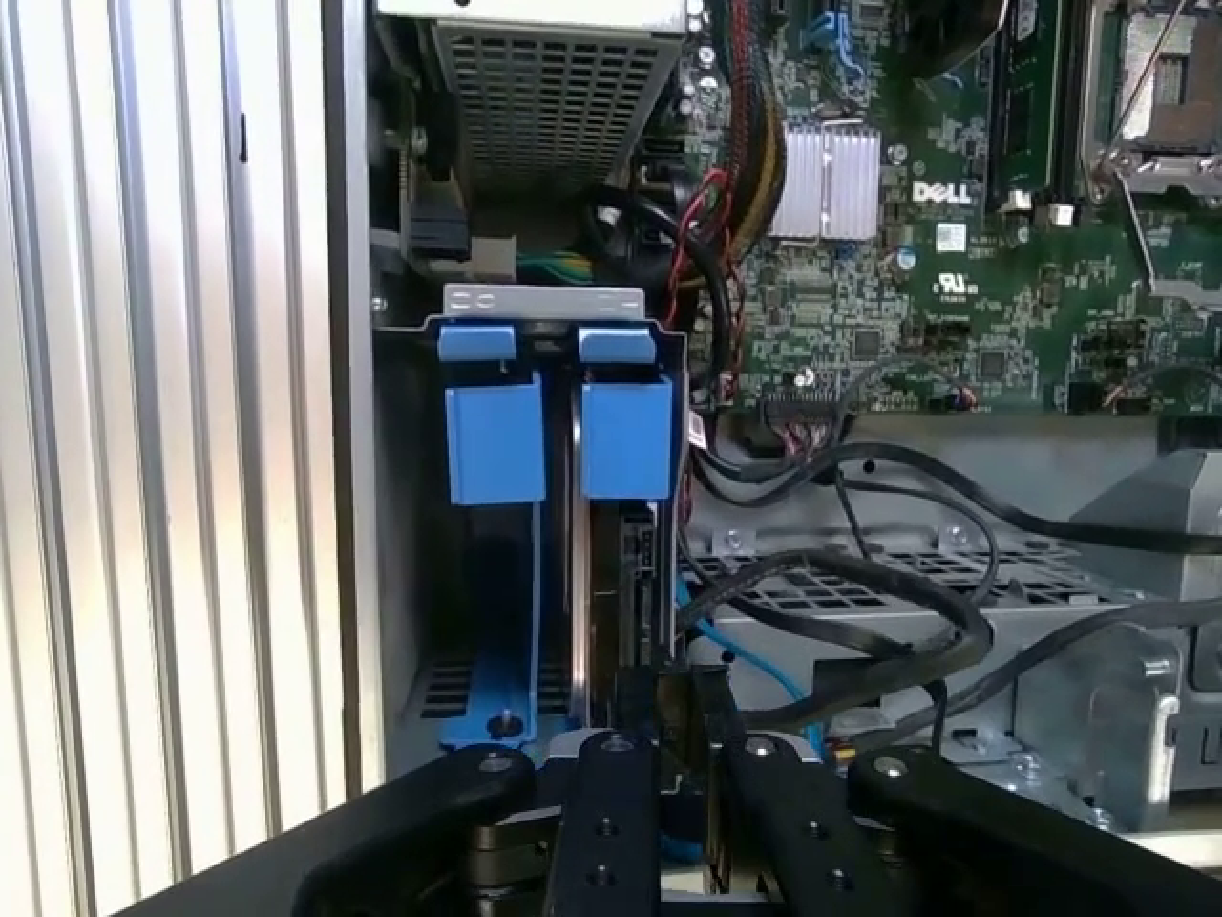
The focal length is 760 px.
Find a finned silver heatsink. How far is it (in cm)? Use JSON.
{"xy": [833, 161], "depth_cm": 30.0}
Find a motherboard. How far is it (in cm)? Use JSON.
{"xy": [1045, 277], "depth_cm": 32.2}
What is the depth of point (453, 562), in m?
0.31
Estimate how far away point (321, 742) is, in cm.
32.1
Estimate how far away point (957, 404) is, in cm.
31.7
